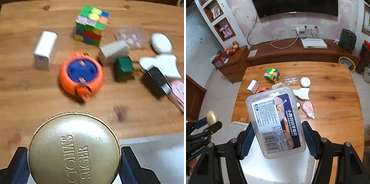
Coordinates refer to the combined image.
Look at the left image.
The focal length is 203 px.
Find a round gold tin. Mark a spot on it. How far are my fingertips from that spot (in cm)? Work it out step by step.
Where the fingertips would meet: at (72, 152), depth ≈ 13.1 cm
Round gold tin: at (73, 155), depth ≈ 10.3 cm
Ahead = object depth - fingertip depth = 10.3 - 13.1 = -2.8 cm
Right of the fingertips ≈ 0.1 cm
Down from the fingertips ≈ -0.6 cm
Distance = √(ahead² + right² + down²) = √((-2.8)² + 0.1² + (-0.6)²) = 2.9 cm
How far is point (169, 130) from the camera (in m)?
0.341
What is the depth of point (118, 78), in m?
0.365
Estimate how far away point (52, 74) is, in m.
0.373
